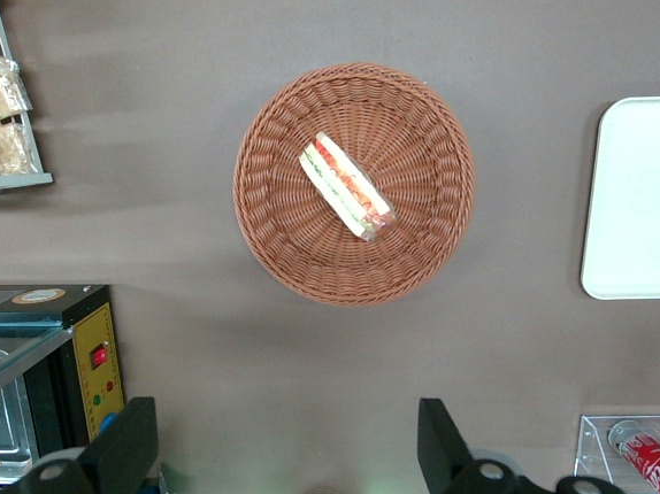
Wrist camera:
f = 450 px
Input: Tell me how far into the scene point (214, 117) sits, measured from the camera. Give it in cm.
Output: 58.7
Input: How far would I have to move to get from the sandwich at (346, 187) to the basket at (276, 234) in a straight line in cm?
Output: 13.6
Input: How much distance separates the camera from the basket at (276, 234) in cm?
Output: 59.5
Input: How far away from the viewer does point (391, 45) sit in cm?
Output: 56.5
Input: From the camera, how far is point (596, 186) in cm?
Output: 59.4
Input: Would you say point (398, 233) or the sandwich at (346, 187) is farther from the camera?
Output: point (398, 233)
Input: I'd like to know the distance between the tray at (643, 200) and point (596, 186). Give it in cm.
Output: 6.7
